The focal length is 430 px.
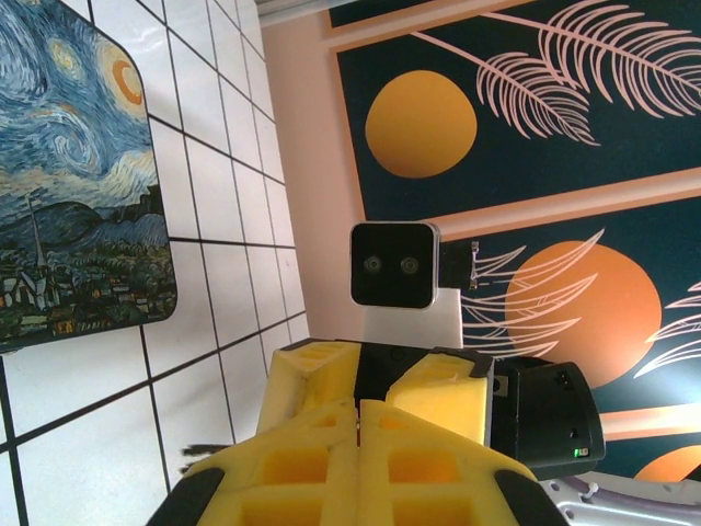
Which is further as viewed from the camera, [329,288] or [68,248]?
[329,288]

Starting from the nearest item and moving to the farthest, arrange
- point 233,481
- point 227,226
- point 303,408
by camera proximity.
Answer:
point 233,481
point 303,408
point 227,226

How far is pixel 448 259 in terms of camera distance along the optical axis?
0.20 meters

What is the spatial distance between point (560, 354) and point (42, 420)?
69.1 cm

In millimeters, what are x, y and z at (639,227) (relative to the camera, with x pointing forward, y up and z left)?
(668, 59, -452)

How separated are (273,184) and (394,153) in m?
0.22

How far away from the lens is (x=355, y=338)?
2.370 feet

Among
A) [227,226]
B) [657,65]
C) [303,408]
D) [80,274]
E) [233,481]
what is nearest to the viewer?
[233,481]

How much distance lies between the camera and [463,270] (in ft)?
0.67

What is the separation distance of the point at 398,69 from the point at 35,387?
679 millimetres

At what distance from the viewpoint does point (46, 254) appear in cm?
13.6

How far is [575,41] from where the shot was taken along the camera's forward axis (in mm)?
674

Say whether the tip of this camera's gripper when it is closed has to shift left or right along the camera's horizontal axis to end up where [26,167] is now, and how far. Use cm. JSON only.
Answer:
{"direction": "left", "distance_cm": 10.3}

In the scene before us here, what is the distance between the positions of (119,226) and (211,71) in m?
0.37

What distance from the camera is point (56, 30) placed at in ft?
0.52

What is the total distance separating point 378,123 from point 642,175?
42.1 cm

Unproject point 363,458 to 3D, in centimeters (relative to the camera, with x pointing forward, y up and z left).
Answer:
(6.7, -3.0, -0.2)

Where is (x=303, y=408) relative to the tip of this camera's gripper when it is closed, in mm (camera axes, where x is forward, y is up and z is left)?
(33, -8, 14)

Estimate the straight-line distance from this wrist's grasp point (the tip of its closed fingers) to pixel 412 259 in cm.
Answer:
11.4

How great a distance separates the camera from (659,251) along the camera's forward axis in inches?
26.21

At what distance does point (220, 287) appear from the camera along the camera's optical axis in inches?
16.35

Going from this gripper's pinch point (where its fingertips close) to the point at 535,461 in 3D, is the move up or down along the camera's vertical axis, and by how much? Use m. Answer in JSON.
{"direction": "down", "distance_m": 0.073}

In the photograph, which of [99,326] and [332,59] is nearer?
[99,326]

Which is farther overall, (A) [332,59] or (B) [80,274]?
(A) [332,59]

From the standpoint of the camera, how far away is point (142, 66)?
34.5 cm

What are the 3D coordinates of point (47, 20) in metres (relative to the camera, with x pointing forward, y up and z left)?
(0.156, 0.089, 0.110)

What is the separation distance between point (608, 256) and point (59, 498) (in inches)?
28.80
